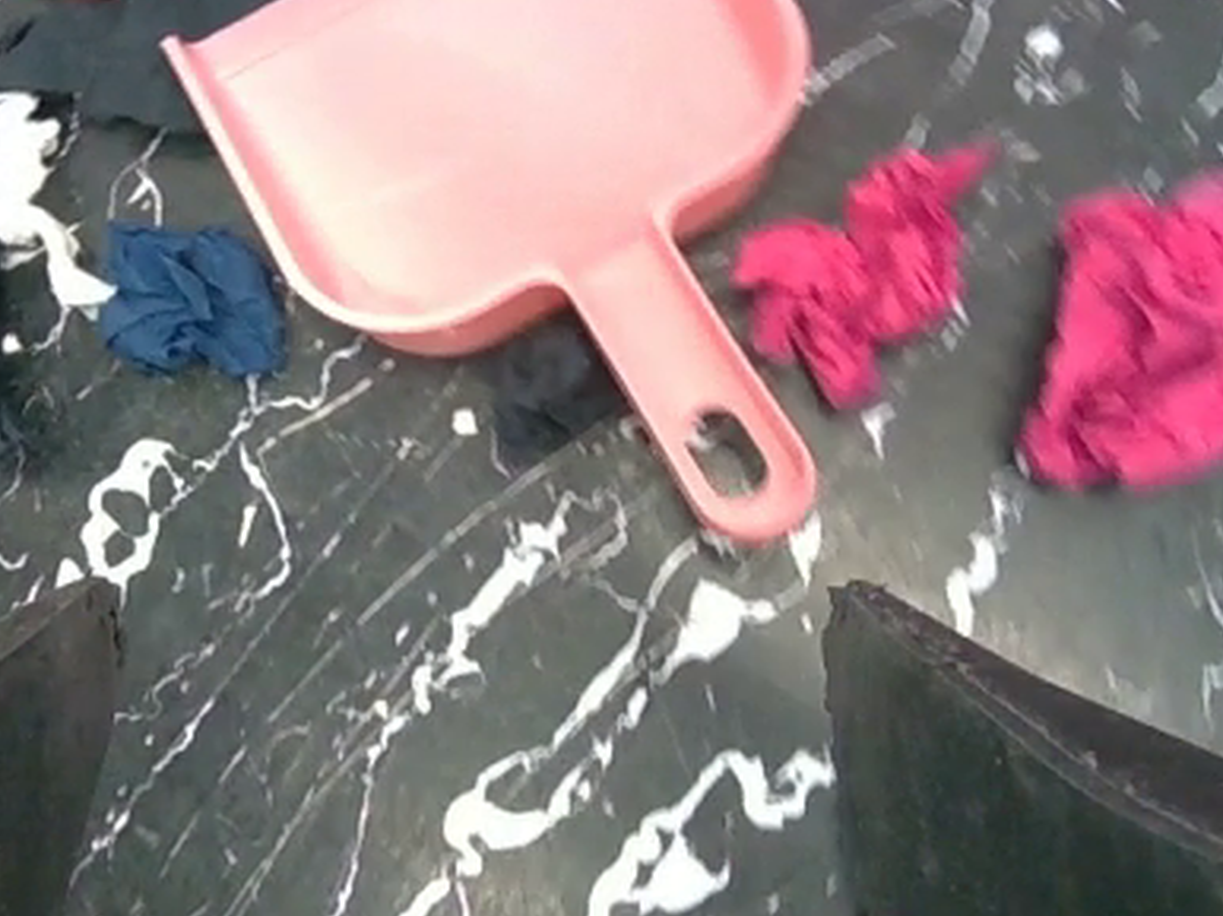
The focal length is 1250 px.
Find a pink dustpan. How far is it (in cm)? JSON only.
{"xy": [480, 125], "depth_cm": 33.3}
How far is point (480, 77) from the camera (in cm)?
33.5
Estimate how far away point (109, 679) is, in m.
0.150
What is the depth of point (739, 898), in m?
0.294
